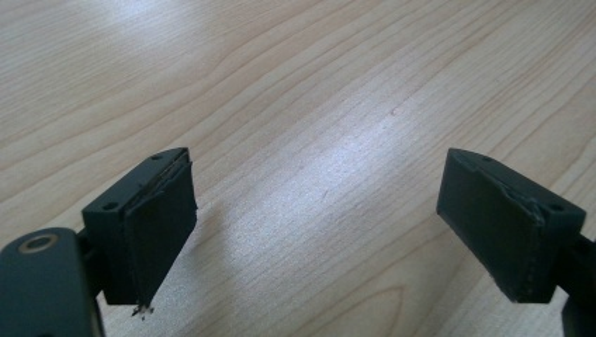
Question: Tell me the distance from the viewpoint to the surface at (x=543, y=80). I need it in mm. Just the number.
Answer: 146

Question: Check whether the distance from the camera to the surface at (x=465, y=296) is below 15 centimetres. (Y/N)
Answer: Y

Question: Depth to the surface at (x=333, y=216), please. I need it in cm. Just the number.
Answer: 11.5

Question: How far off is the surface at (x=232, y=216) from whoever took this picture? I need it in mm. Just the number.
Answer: 114

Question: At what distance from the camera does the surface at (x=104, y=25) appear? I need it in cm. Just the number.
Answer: 15.7

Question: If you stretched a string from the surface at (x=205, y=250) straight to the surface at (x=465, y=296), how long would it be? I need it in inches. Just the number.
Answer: 3.6

